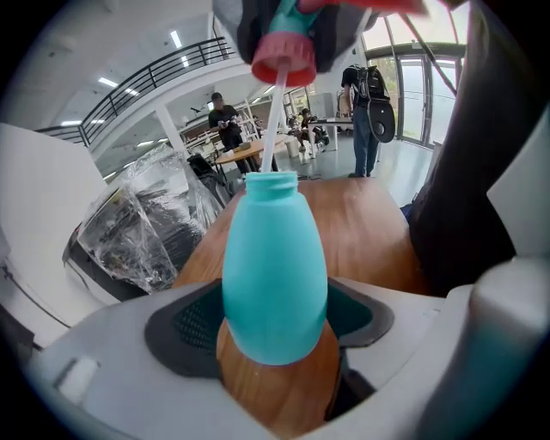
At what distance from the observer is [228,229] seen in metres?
0.399

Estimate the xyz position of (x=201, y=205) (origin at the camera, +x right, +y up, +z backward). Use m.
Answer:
(-0.357, 0.051, -0.587)

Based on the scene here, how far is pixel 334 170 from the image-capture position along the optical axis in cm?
202.9

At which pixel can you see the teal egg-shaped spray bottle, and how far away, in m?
(275,284), 0.055 m

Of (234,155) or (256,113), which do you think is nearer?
(234,155)

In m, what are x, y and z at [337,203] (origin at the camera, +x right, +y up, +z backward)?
(0.185, 0.038, -0.359)

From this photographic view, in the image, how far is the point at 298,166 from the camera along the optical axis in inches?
97.84

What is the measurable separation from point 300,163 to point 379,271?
270.0 centimetres

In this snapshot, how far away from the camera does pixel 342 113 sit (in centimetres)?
314.4

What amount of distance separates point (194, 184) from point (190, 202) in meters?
0.150

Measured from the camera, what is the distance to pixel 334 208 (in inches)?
13.64

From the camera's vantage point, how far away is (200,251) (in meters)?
0.356

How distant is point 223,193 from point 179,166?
942mm

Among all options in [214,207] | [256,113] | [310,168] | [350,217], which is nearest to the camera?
[350,217]

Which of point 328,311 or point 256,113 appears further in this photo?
point 256,113

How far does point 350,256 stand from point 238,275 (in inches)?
9.81

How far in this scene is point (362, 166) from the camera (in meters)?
1.373

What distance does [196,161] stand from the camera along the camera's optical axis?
3.816 ft
